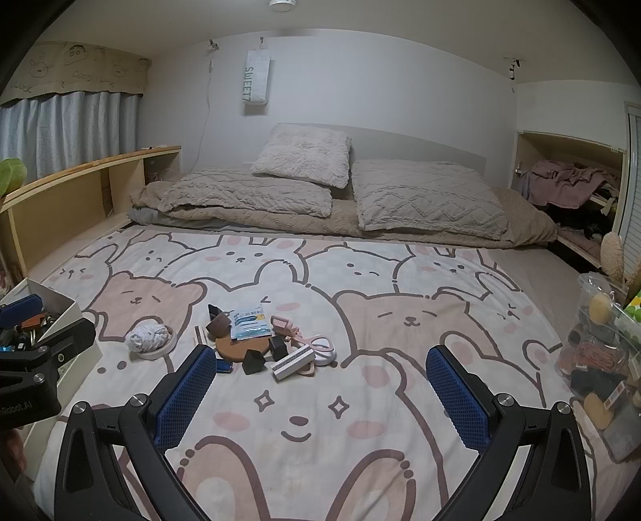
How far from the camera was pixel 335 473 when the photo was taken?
0.21 m

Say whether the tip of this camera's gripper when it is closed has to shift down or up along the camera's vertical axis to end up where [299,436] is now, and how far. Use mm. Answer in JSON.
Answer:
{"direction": "down", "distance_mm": 155}

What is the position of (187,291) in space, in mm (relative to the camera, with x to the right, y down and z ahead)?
(-311, 36, 508)

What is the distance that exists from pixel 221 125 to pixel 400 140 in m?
0.92

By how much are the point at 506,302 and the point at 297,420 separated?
1.886 ft

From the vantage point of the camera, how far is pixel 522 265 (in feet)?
2.25

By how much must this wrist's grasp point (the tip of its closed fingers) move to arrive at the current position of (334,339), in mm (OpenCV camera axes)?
(19, 71, 285)

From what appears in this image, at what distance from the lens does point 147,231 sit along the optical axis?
0.73 meters

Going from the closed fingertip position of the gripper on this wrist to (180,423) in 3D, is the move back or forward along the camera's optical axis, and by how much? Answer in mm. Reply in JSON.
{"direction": "back", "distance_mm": 62}

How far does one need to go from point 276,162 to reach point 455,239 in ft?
2.47

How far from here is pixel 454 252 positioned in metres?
0.76

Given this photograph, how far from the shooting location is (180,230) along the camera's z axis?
30.20 inches

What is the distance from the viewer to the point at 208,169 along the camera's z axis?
896 mm

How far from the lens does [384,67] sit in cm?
86.7

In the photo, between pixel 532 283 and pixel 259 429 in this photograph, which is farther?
pixel 532 283

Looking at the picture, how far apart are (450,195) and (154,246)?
42.87 inches

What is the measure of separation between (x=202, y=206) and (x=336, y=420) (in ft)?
2.68

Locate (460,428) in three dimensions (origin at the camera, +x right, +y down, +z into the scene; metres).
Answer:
(0.052, 0.057, 0.070)

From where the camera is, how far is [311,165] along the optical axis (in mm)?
907

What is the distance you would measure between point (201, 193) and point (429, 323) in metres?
0.84

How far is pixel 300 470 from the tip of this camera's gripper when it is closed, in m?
0.20

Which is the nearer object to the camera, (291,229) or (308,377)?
(308,377)

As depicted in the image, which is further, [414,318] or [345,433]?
[414,318]

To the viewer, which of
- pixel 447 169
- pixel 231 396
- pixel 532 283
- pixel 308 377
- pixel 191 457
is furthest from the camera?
pixel 447 169

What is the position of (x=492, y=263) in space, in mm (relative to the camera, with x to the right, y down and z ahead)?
(561, -43, 679)

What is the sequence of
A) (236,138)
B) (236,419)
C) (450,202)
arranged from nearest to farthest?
(236,419) < (450,202) < (236,138)

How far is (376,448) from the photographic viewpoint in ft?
0.78
